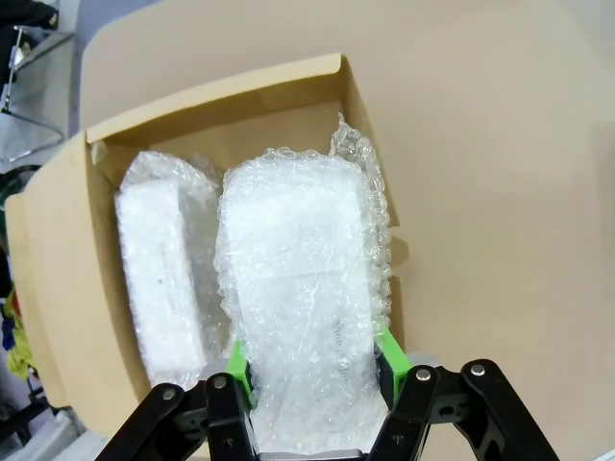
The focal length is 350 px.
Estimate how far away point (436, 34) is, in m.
0.263
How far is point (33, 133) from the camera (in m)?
1.236
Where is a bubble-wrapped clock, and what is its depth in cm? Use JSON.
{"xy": [300, 307], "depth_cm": 11.7}
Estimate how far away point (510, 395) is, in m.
0.085
